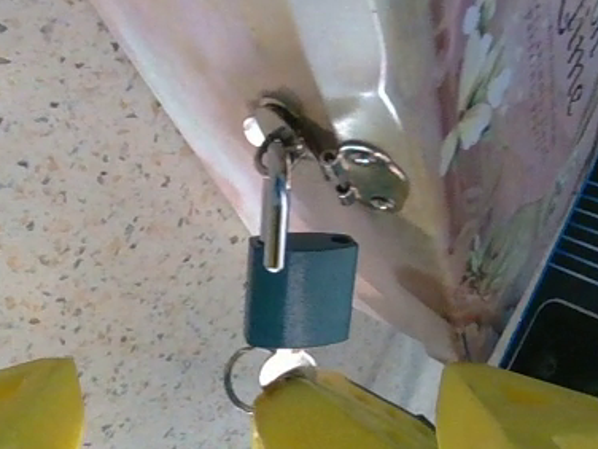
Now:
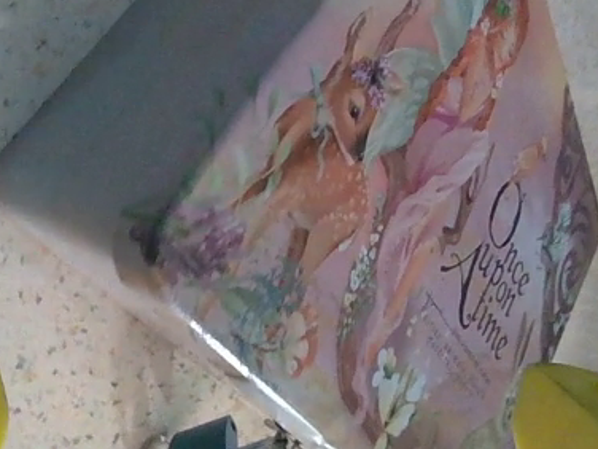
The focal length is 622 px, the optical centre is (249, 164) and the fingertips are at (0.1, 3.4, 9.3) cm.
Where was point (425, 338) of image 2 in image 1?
[526, 5]
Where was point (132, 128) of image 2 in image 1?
out of view
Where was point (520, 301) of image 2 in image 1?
out of view
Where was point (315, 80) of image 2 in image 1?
out of view
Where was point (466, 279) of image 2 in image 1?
out of view
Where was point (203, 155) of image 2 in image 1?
out of view
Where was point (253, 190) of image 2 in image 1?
out of view
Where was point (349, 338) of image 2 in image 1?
out of view
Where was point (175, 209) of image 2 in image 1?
out of view
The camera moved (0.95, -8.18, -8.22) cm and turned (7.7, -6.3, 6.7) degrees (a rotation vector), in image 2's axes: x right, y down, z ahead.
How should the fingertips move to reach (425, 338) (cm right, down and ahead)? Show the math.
In image 1: (526, 5)
Lens distortion: small
Corrected for the turn = (526, 5) rotated by (-7.7, 6.3, -6.7) degrees = (586, 50)
Disparity in y = 50 - 338 = -288 px
Pixels from centre = 50 - 164 = -114 px
Depth = (focal length * move down - pixels from centre * move ahead) / disparity = (622 * (-8.18) - (-114) * (-8.22)) / (-288) = (-5087.96 - 937.08) / (-288) = -6025.04 / (-288) = 20.9 cm
Right of the camera = (x - centre x) * depth / focal length = (425 - 249) * 20.9 / 622 = 5.9 cm
Down from the camera = (y - centre y) * depth / focal length = (338 - 164) * 20.9 / 622 = 5.8 cm
Offset = (right, down, depth) - fingertips = (5.9, 5.8, 20.9) - (0.1, 3.4, 9.3) = (5.8, 2.4, 11.6) cm
Is that point where the fingertips would close? no
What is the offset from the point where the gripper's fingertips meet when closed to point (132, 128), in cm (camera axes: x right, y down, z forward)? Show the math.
In image 1: out of view, so can't triangulate
Depth ~ 15.0 cm
Right of the camera = (x - centre x) * depth / focal length = (132 - 249) * 15.0 / 622 = -2.8 cm
Down from the camera = (y - centre y) * depth / focal length = (128 - 164) * 15.0 / 622 = -0.9 cm
Offset = (right, down, depth) - fingertips = (-2.8, -0.9, 15.0) - (0.1, 3.4, 9.3) = (-2.9, -4.3, 5.7) cm
Is that point where the fingertips would close? no
